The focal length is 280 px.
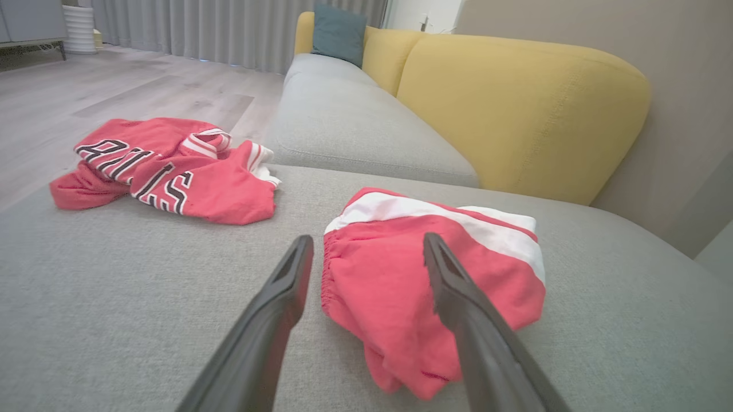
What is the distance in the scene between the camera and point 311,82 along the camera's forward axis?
117.1 cm

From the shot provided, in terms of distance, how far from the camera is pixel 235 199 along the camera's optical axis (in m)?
0.293

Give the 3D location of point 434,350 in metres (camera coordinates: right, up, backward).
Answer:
(0.043, -0.083, -0.174)

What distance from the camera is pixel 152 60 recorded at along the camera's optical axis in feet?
8.496

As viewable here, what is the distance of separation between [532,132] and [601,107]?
149 millimetres

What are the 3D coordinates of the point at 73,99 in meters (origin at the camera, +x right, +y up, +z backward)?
(-1.606, 0.653, -1.435)

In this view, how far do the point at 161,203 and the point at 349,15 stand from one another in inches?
110.08

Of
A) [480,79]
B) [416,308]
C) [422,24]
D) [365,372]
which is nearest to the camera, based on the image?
[416,308]

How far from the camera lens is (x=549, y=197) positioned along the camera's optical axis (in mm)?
726

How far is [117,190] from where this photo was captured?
11.28 inches

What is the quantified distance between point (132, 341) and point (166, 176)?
0.178 meters

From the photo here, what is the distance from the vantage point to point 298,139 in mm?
639

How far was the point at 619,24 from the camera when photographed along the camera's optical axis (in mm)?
759

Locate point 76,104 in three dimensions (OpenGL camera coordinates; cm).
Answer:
(-152.7, 60.1, -138.5)

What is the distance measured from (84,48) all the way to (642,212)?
3.863m

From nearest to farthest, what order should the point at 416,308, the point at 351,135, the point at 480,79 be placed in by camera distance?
1. the point at 416,308
2. the point at 351,135
3. the point at 480,79

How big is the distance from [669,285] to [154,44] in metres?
4.336

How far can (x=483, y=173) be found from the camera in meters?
0.800

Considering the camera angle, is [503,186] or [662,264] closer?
[662,264]

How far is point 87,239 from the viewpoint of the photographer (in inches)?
9.43

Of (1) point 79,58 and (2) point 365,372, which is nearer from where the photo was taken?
(2) point 365,372

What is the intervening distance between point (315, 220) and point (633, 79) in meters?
0.786
